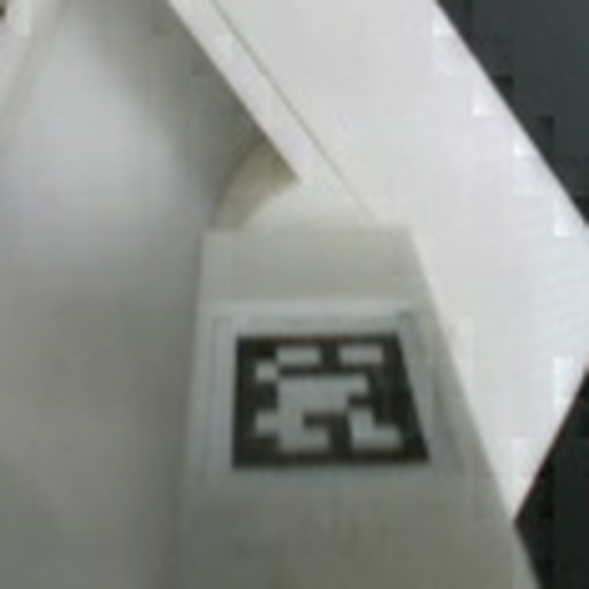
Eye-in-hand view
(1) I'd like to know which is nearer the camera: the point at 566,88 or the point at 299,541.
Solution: point at 299,541
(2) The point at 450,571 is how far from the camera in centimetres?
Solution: 6.9
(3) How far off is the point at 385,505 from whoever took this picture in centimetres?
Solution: 7.4
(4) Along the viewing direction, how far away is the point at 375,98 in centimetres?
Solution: 12.2
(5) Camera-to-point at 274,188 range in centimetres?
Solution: 12.9
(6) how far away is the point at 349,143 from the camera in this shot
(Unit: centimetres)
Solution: 12.3
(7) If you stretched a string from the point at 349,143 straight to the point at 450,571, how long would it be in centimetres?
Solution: 6.1
